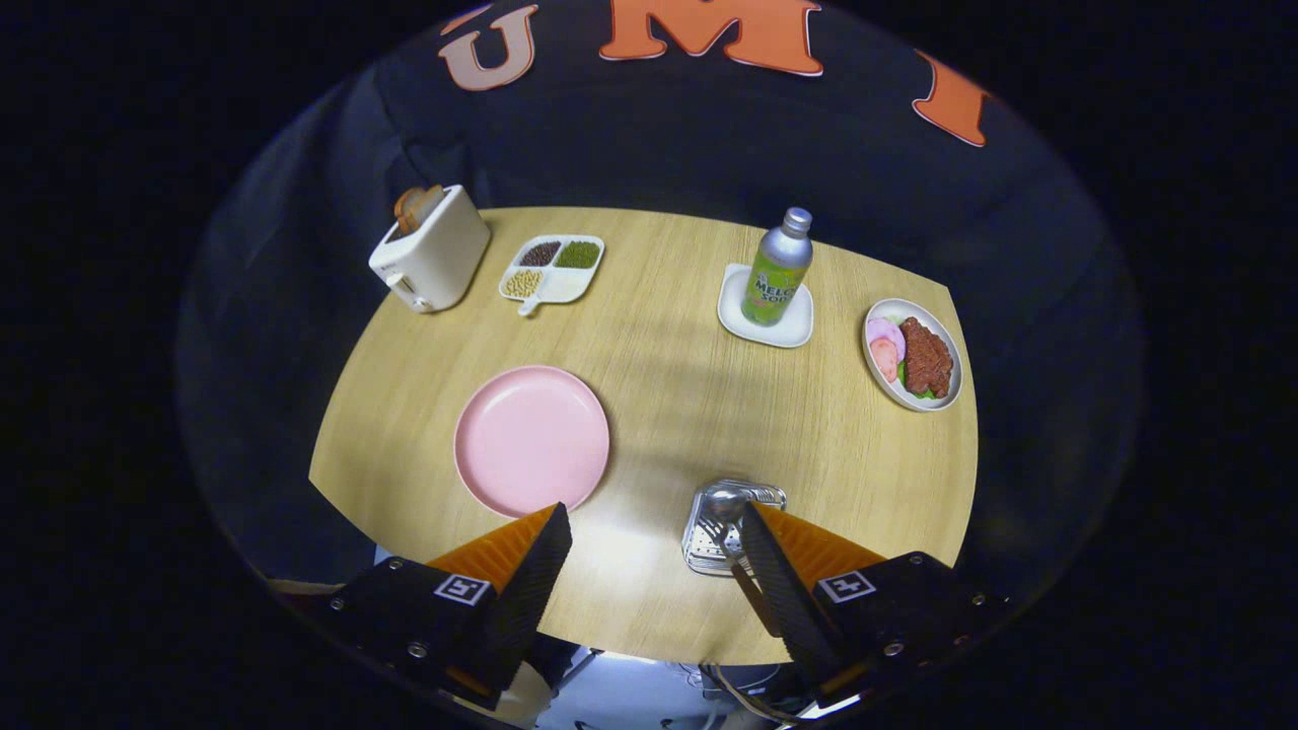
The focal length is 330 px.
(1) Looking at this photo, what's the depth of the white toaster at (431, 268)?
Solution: 37.9 centimeters
